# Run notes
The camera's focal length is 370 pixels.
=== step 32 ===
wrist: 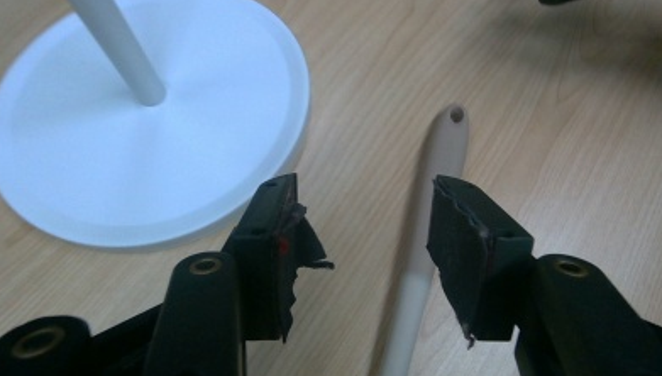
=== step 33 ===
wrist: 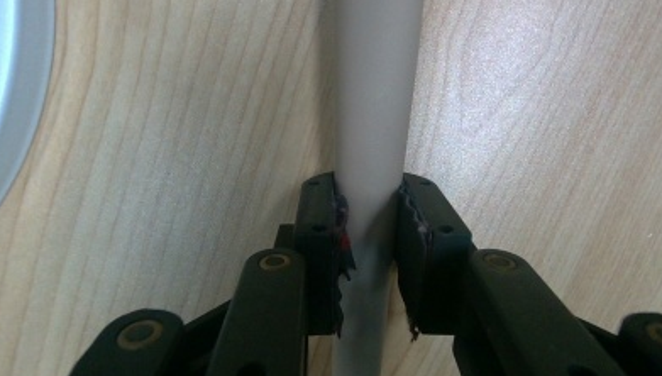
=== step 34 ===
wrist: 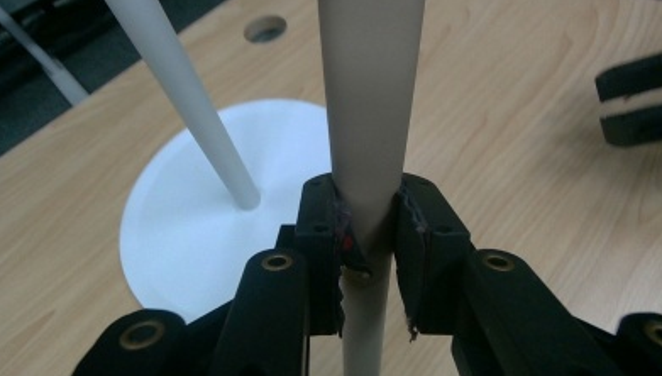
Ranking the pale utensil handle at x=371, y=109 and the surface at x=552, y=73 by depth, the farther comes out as the surface at x=552, y=73.
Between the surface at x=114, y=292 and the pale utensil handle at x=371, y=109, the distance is 10.9 inches.
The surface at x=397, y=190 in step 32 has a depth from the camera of 9.0 inches.
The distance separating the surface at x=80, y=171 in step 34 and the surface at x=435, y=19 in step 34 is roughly 15.0 inches.
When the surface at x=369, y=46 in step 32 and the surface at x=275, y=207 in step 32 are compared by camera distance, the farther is the surface at x=369, y=46 in step 32.
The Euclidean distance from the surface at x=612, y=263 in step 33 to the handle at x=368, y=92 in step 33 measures 3.7 inches.
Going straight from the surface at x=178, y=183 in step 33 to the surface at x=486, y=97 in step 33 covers 3.7 inches.
